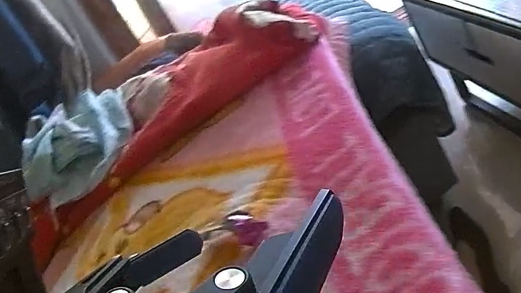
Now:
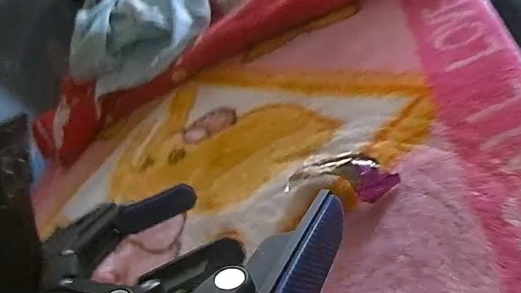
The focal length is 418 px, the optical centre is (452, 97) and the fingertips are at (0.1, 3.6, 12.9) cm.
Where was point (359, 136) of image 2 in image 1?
[242, 200]
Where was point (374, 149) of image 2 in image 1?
[252, 207]
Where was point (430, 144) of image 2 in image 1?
[289, 195]
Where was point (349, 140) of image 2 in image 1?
[235, 205]
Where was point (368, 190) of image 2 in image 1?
[246, 236]
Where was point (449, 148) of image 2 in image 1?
[301, 195]
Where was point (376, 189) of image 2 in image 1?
[252, 234]
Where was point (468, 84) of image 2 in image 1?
[315, 144]
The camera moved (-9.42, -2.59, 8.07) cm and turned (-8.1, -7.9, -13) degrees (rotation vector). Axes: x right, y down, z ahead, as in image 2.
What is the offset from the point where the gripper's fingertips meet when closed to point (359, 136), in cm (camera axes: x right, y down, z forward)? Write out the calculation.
In image 1: (242, 200)
Lens distortion: too large to triangulate
Depth by eye ≈ 32.3 cm
Right of the camera ≈ -7.4 cm
Down from the camera ≈ 3.1 cm
Offset = (right, down, depth) - fingertips = (-7.4, 3.1, 32.3) - (0.1, 3.6, 12.9) = (-7.5, -0.5, 19.4) cm
Between the fingers? no
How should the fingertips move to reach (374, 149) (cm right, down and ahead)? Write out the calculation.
In image 1: (252, 207)
Lens distortion: too large to triangulate
Depth by eye ≈ 30.8 cm
Right of the camera ≈ -5.9 cm
Down from the camera ≈ 3.9 cm
Offset = (right, down, depth) - fingertips = (-5.9, 3.9, 30.8) - (0.1, 3.6, 12.9) = (-6.0, 0.3, 17.9) cm
Between the fingers? no
